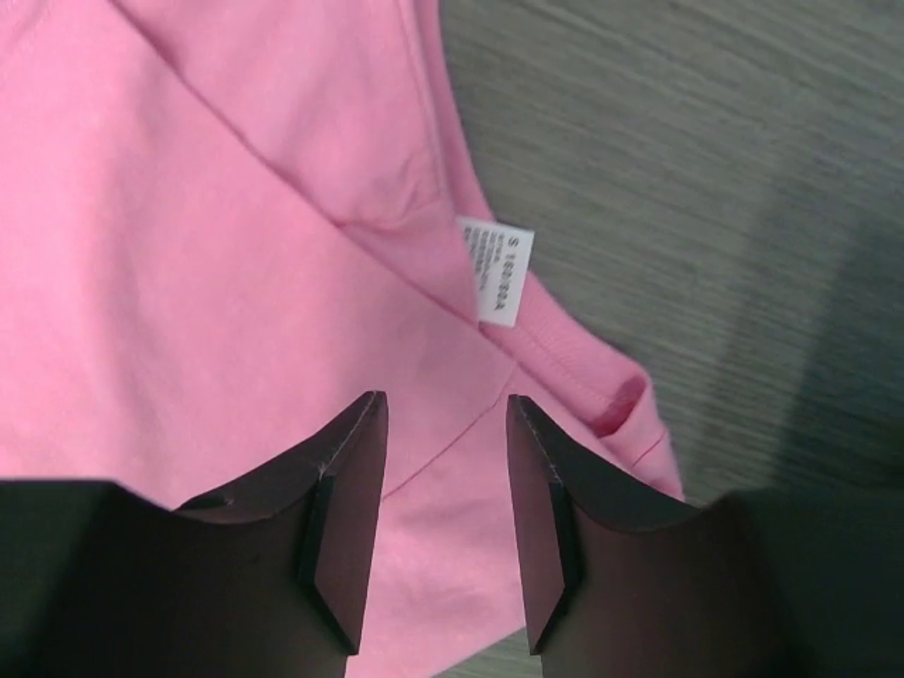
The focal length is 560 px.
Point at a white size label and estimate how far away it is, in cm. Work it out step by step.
Pixel: (497, 246)
Edge pixels: (479, 316), (497, 223)
Apparent size = sqrt((497 - 479)^2 + (316 - 223)^2) = 95 px
Physical size ≈ 3.0 cm
Depth = focal length * physical size / apparent size = 560 * 3.0 / 95 = 17.7 cm
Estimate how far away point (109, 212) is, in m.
0.162
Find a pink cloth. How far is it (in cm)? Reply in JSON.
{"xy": [236, 180], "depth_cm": 16.4}
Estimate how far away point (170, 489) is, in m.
0.179
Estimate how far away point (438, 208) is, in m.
0.172
